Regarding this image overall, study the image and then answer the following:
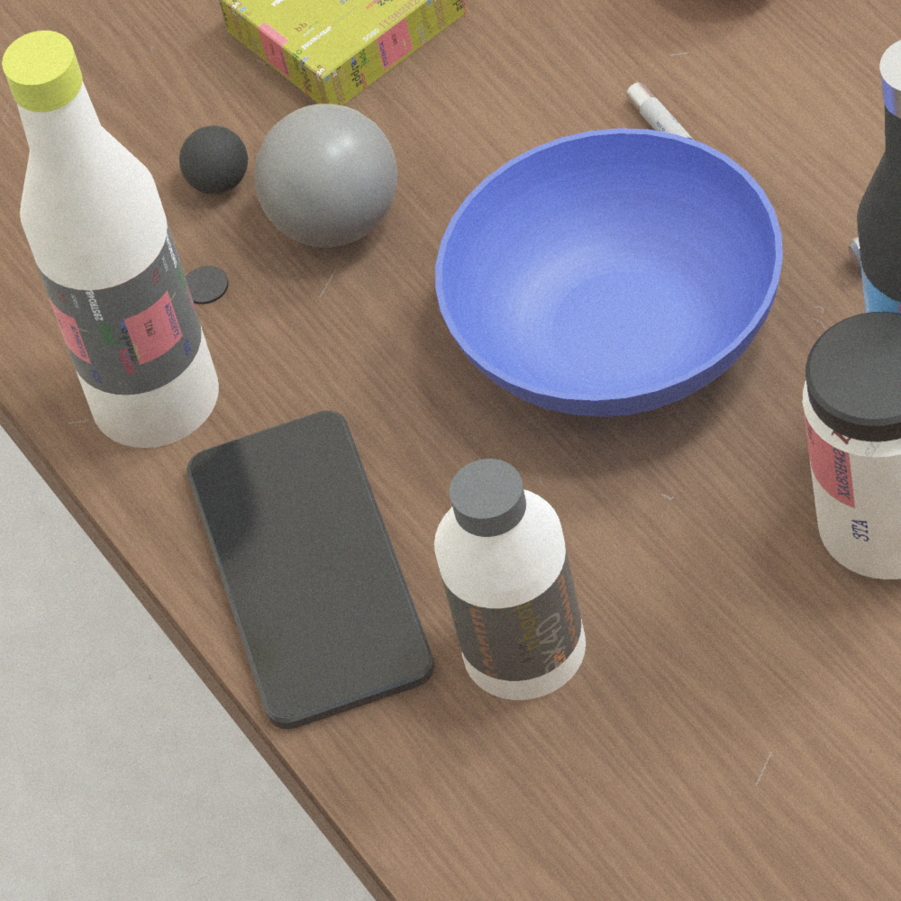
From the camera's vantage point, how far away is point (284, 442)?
1.738 m

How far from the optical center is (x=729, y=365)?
169.1cm

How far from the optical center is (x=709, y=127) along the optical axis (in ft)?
5.979

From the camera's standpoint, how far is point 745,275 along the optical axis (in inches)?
68.57

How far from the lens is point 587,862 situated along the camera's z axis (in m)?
1.594

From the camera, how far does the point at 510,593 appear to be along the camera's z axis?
5.193 feet

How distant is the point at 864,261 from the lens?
5.255 ft

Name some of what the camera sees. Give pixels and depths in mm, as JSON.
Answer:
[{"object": "ball", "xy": [325, 175], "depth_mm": 1762}, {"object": "bottle", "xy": [106, 258], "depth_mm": 1652}]

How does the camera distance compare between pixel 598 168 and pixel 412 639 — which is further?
pixel 598 168

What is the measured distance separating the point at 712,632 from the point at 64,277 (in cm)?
31.8

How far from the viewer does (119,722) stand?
2437 millimetres

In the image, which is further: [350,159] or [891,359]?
[350,159]

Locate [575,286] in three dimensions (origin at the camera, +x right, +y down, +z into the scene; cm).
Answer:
(5.7, -7.5, 177.2)

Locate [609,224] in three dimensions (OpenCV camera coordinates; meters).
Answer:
(0.073, -0.104, 1.780)

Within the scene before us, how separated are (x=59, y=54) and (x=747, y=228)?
0.338 m

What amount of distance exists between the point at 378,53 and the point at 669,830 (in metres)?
0.454

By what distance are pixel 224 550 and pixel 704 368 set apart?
0.227 metres

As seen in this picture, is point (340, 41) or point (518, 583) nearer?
point (518, 583)
